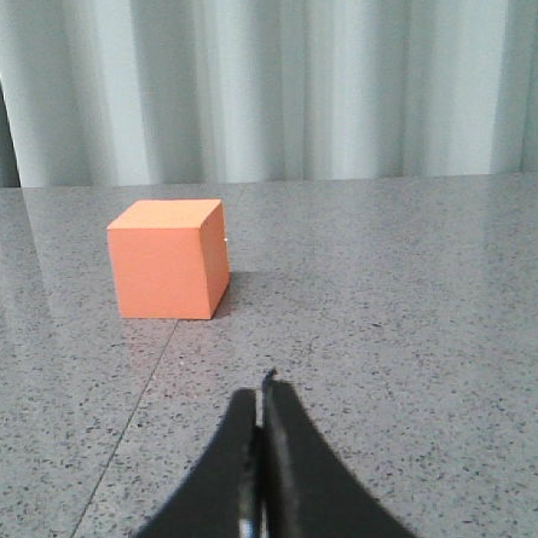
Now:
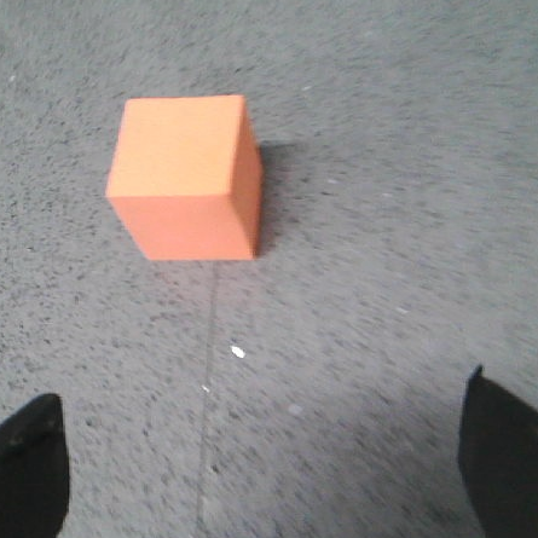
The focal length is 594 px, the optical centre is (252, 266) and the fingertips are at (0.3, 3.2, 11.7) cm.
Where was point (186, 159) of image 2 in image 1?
[172, 217]
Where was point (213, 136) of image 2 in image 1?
[195, 211]
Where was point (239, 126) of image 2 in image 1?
[216, 212]
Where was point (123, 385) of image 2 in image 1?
[72, 378]
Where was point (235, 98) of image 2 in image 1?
[216, 202]
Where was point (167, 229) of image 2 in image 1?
[145, 271]
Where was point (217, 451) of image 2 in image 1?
[144, 415]
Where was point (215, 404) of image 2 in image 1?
[152, 389]
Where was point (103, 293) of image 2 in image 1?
[75, 333]
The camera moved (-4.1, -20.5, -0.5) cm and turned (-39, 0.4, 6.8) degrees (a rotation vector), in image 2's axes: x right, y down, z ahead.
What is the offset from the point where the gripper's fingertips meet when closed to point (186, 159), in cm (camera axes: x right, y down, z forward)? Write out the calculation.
Match in image 1: (172, 217)
Lens distortion: small
Without the rotation = (172, 217) rotated by (39, -0.4, -6.8) degrees = (99, -284)
Shift in y = -284 - 159 = -443 px
Pixels from centre = -284 - 266 = -550 px
Depth = (focal length × move down - pixels from centre × move ahead) / shift = (594 × (-20.5) - (-550) × (-0.5)) / (-443) = (-12177 - 275) / (-443) = -12452 / (-443) = 28.1 cm
Right of the camera = (x - centre x) × depth / focal length = (186 - 252) × 28.1 / 594 = -3.1 cm
Down from the camera = (y - centre y) × depth / focal length = (159 - 266) × 28.1 / 594 = -5.1 cm
From the fingertips = (right, down, depth) - fingertips = (-3.1, -5.1, 28.1) - (0.3, 3.2, 11.7) = (-3.4, -8.3, 16.4) cm
If I closed now, would that point be between the fingertips? no
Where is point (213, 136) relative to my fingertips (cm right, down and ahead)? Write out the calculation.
Match in image 1: (195, 211)
Lens distortion: small
Without the rotation = (195, 211) rotated by (39, -0.4, -6.8) degrees = (128, -300)
Shift in y = -300 - 136 = -436 px
Pixels from centre = -300 - 266 = -566 px
Depth = (focal length × move down - pixels from centre × move ahead) / shift = (594 × (-20.5) - (-566) × (-0.5)) / (-436) = (-12177 - 283) / (-436) = -12460 / (-436) = 28.6 cm
Right of the camera = (x - centre x) × depth / focal length = (213 - 252) × 28.6 / 594 = -1.9 cm
Down from the camera = (y - centre y) × depth / focal length = (136 - 266) × 28.6 / 594 = -6.3 cm
From the fingertips = (right, down, depth) - fingertips = (-1.9, -6.3, 28.6) - (0.3, 3.2, 11.7) = (-2.2, -9.5, 16.9) cm
If I closed now, would that point be between the fingertips? no
